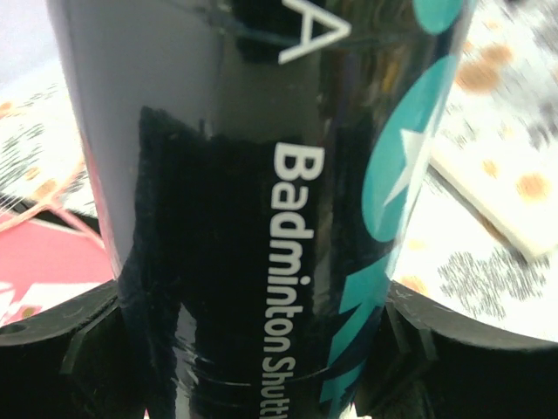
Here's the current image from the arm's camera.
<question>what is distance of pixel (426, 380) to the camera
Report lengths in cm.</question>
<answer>approx. 7.6cm</answer>
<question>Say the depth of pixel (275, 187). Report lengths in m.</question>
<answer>approx. 0.055m</answer>
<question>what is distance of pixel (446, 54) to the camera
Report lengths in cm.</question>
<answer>approx. 5.5cm</answer>
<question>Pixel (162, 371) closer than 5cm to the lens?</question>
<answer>no</answer>
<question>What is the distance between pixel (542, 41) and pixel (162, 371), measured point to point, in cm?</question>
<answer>approx. 50.7cm</answer>
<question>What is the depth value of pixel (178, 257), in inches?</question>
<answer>approx. 2.5in</answer>
